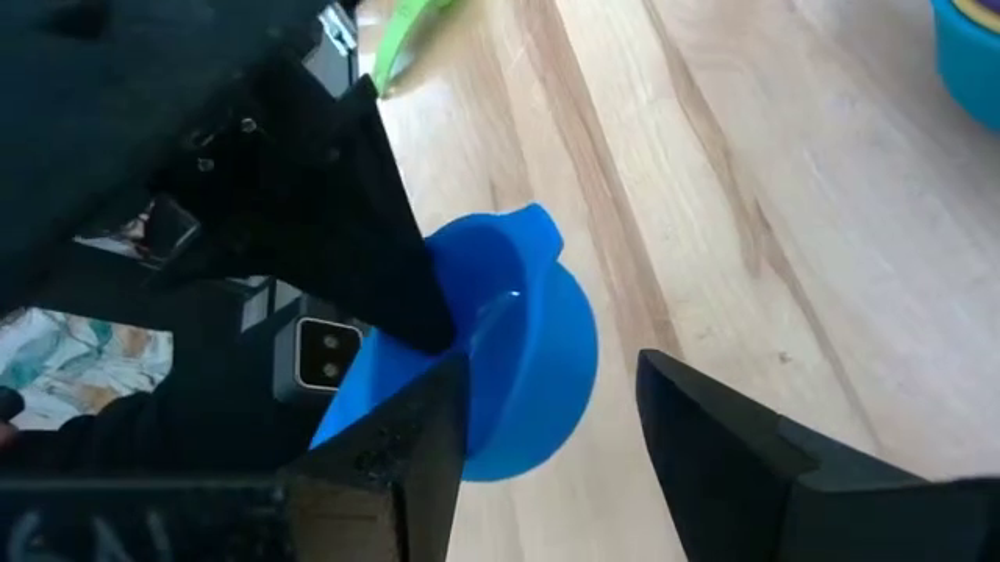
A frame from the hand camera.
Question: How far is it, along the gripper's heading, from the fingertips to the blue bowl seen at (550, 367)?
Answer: 12 millimetres

